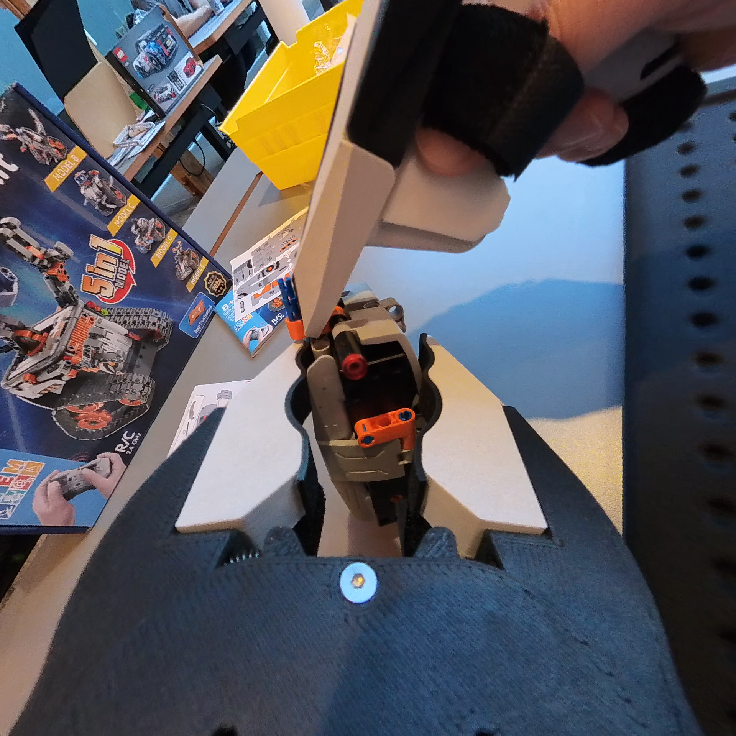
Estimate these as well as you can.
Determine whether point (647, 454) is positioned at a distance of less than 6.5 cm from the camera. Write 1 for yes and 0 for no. 0
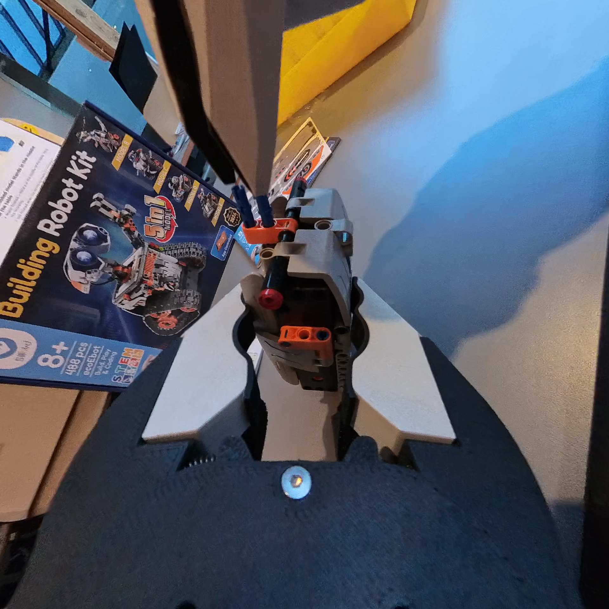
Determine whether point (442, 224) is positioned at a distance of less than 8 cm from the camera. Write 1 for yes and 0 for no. 0
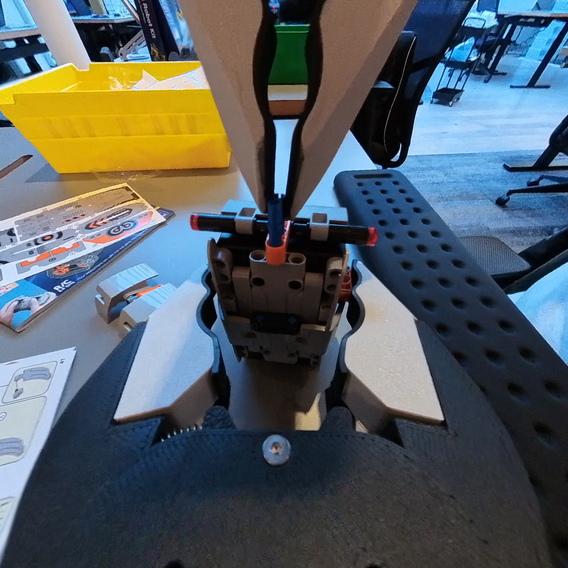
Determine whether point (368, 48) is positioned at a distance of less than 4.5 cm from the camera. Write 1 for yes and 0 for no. 0
